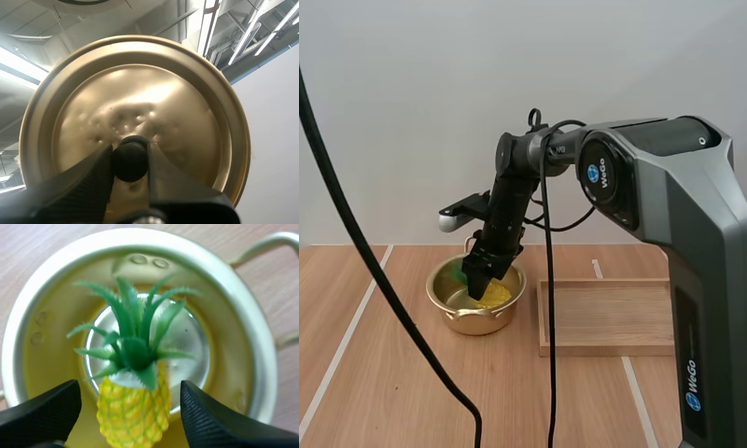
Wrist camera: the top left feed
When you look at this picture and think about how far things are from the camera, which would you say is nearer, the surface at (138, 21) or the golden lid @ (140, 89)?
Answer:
The golden lid @ (140, 89)
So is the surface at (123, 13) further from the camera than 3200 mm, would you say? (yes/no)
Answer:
No
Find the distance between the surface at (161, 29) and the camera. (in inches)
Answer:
75.9 in
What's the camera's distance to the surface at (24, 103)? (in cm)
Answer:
266.1 cm
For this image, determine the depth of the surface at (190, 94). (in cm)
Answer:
14.6 cm
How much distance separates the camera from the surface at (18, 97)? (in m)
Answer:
2.502 m
